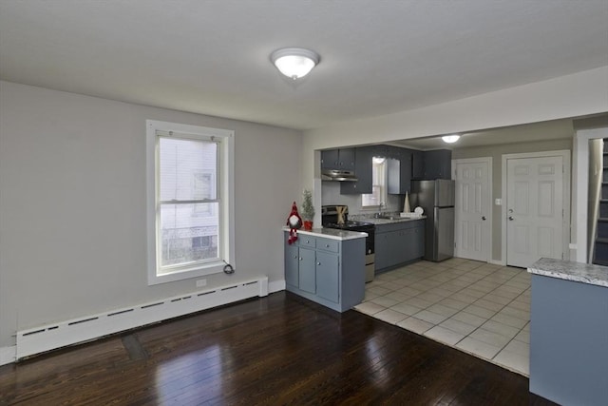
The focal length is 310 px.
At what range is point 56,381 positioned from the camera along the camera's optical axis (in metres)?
2.43

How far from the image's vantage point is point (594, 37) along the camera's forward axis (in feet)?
5.98

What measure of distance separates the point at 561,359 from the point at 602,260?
2.05 meters

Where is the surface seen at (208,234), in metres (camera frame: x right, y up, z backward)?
(-1.23, -0.40, -4.00)

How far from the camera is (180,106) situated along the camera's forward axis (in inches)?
134

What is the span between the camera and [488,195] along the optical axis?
608cm

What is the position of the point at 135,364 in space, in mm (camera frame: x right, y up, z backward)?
(-1439, -1379, -2650)

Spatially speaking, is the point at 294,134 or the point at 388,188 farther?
the point at 388,188

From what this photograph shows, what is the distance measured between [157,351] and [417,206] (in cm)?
529

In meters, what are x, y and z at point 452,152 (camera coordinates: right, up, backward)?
(3.14, 1.06, -6.56)

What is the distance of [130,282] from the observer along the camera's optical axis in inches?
133

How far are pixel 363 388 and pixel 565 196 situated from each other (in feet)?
16.9

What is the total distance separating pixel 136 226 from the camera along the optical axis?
3.39m

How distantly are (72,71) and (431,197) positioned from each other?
579cm

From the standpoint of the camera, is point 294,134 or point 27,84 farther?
point 294,134

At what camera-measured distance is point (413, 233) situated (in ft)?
19.6

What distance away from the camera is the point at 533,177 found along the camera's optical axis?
18.2 ft

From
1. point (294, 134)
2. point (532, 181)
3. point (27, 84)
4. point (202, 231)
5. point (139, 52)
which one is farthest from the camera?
point (532, 181)

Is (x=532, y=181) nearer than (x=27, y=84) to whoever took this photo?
No

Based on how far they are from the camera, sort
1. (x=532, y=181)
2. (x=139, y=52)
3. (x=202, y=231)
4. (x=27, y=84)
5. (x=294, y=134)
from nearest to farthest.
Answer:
1. (x=139, y=52)
2. (x=27, y=84)
3. (x=202, y=231)
4. (x=294, y=134)
5. (x=532, y=181)

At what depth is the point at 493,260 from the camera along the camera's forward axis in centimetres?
604

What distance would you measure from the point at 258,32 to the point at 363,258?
3.04 m

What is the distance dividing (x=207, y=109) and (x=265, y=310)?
2484 millimetres
